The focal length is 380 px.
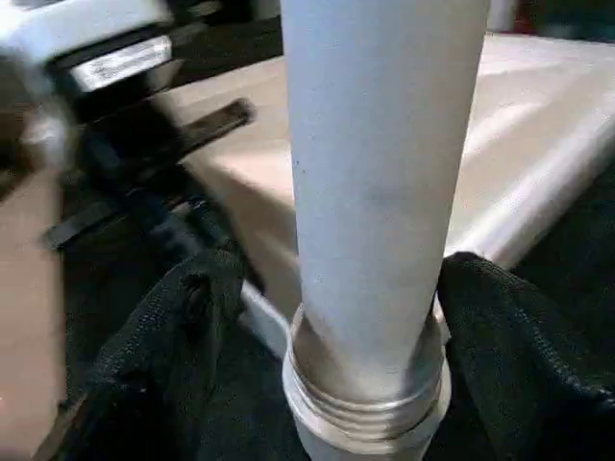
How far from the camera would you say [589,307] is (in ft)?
0.645

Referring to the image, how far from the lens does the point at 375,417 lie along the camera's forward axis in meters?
0.095

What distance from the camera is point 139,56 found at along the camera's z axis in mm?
144

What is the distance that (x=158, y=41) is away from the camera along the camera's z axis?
0.147 m

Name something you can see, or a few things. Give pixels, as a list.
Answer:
- standing leg (375, 173)

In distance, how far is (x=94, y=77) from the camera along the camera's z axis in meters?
0.139

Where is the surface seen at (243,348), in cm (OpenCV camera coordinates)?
(-3.2, 5.6, 18.7)

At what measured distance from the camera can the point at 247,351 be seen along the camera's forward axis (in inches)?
7.28

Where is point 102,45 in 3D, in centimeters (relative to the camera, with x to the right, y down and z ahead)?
(-7.5, -6.9, 13.6)

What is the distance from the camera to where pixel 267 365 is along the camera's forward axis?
0.587 feet

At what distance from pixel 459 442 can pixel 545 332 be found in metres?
0.106

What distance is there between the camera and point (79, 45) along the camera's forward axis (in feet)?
0.440
